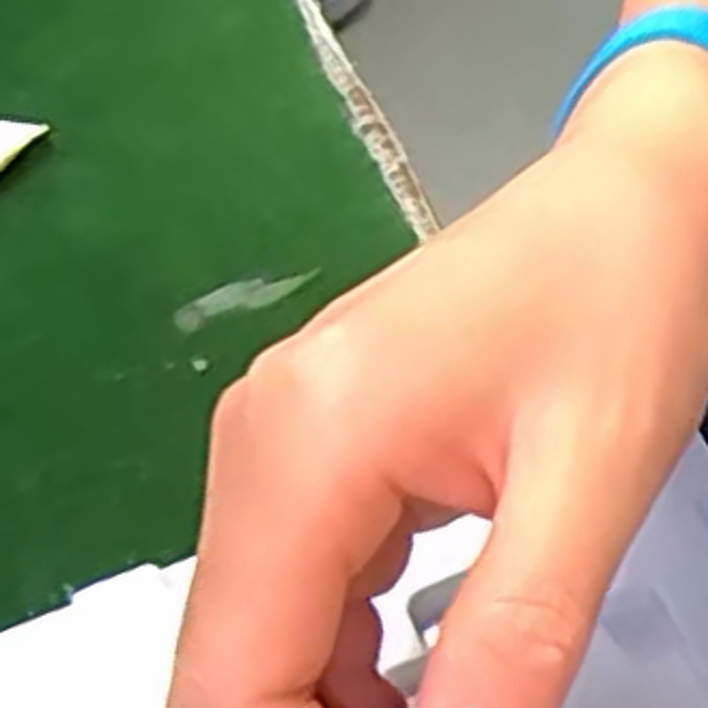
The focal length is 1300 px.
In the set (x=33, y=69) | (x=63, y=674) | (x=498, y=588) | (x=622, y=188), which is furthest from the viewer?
(x=33, y=69)

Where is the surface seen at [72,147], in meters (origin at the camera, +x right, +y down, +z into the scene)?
(-0.086, -0.063, 0.420)

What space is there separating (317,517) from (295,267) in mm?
212

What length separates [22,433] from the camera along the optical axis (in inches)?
14.26

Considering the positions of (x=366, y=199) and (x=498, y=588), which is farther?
(x=366, y=199)

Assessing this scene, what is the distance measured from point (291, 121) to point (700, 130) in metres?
0.207

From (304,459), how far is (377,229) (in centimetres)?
21.7

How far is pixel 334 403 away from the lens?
0.181 meters

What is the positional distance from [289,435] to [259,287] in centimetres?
20.4

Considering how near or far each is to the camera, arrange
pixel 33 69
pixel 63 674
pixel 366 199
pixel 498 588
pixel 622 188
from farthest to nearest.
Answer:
pixel 33 69 > pixel 366 199 > pixel 63 674 > pixel 622 188 > pixel 498 588

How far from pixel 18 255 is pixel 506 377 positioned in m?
0.247

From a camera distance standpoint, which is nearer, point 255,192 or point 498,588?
point 498,588

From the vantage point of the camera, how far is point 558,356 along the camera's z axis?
0.620 ft

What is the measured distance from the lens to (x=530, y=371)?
0.616 feet

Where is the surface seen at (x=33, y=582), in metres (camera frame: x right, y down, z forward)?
(-0.081, 0.058, 0.338)

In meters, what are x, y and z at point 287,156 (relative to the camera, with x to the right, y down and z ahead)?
(-0.020, -0.060, 0.411)

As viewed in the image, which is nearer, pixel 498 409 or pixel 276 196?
pixel 498 409

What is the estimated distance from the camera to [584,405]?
187 mm

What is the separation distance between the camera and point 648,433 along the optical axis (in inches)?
7.38

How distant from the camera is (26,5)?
0.460m

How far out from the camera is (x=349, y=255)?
384 mm

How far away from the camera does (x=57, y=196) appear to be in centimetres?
41.1

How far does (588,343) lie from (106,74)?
28.9 cm
